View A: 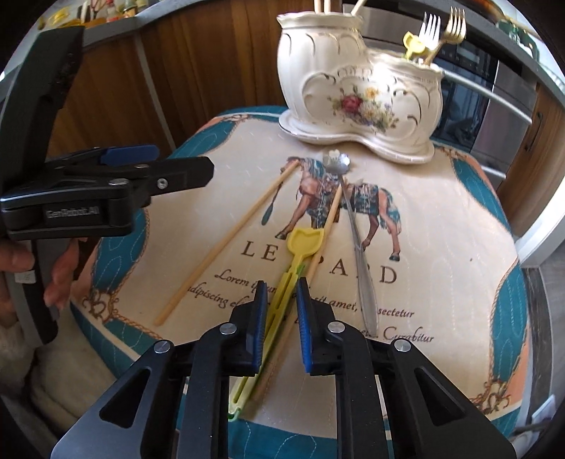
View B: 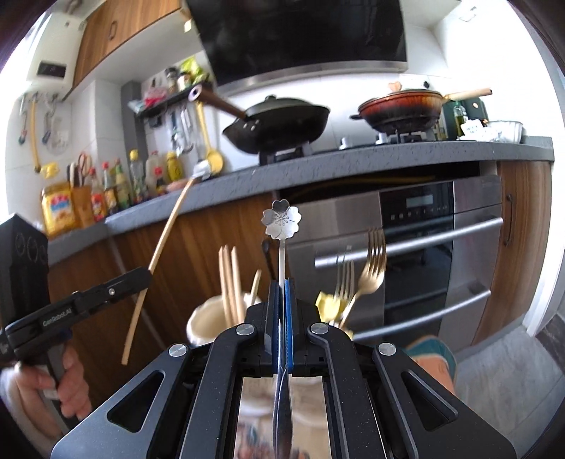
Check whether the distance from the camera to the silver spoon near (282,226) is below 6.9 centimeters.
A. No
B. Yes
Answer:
A.
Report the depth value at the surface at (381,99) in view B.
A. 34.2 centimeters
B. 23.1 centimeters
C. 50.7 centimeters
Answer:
C.
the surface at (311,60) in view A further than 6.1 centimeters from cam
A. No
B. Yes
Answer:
B.
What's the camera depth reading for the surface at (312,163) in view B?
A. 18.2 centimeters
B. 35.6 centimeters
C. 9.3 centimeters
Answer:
B.
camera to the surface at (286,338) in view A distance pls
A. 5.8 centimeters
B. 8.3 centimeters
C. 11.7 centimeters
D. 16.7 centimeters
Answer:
C.
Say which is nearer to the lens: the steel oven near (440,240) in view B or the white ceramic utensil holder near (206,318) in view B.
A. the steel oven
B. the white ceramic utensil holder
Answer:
B.
